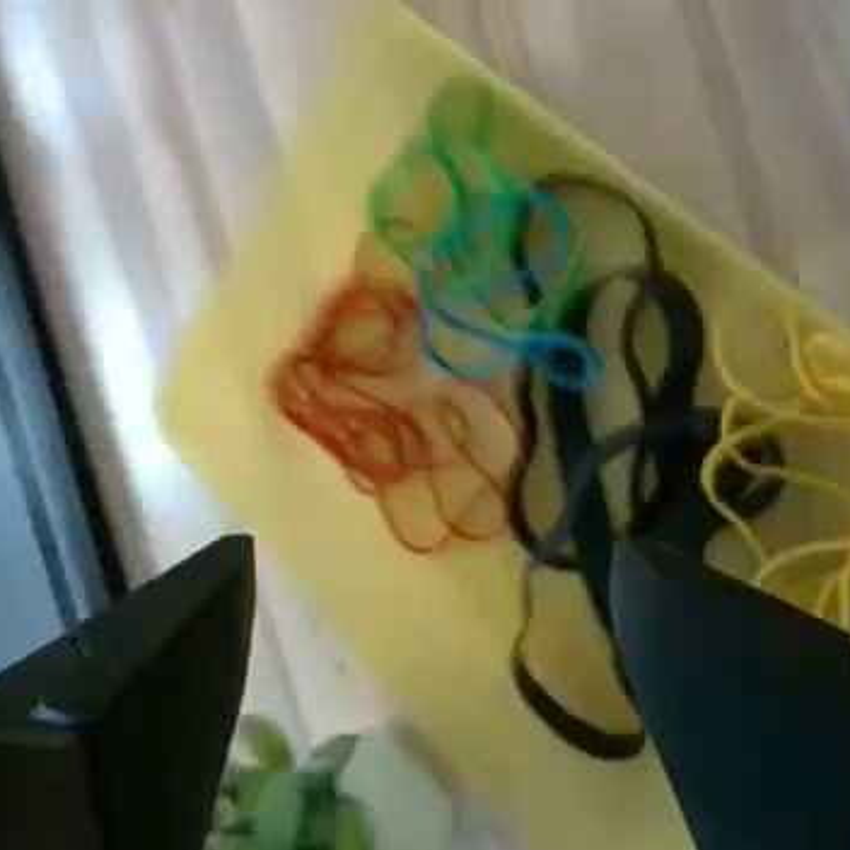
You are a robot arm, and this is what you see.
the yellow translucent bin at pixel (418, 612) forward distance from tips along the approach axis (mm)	203
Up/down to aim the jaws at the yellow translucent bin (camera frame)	down
